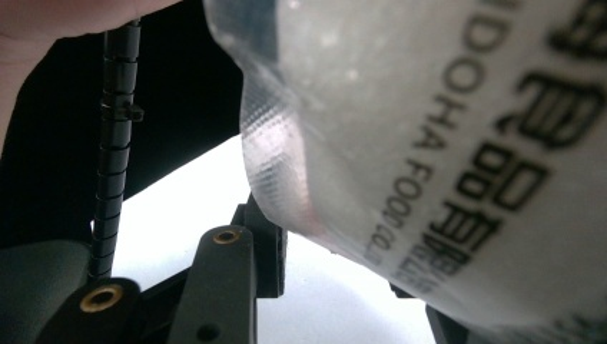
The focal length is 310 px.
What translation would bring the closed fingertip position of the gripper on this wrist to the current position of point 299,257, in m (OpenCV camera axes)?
(-0.011, 0.060, 0.130)

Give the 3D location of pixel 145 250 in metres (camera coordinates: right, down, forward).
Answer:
(-0.146, 0.073, 0.287)

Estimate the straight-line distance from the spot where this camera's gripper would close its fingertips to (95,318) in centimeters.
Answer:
7.5

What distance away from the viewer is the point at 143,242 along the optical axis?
294mm

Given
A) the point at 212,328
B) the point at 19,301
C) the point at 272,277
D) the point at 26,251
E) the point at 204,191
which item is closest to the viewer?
the point at 212,328

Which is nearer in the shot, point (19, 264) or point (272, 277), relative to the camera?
point (272, 277)

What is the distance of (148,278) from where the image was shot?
26.4 centimetres

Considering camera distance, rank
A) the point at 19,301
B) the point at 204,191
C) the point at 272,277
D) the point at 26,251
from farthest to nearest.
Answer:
the point at 204,191, the point at 26,251, the point at 19,301, the point at 272,277

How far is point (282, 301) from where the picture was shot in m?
0.22

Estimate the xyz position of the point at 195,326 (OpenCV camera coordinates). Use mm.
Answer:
(-19, 27, 55)

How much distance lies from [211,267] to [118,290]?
0.02 metres

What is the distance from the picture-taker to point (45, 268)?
7.26 inches

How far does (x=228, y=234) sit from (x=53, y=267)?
0.17 m

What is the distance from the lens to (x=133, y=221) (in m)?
0.32

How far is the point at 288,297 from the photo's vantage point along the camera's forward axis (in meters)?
0.22

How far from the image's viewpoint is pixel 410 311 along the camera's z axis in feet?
0.64

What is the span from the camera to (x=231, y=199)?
0.999 feet

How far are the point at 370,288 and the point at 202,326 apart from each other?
177 millimetres

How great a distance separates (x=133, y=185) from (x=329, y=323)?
276 millimetres

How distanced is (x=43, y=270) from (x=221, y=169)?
7.09 inches

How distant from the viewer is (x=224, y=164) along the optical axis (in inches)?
13.63

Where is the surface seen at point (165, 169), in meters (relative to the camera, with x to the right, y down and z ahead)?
(-0.162, -0.002, 0.366)

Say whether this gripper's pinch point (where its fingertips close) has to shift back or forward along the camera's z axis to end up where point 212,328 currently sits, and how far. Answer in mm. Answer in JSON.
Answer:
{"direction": "back", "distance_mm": 56}

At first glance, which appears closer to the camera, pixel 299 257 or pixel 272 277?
pixel 272 277

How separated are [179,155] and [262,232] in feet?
1.06
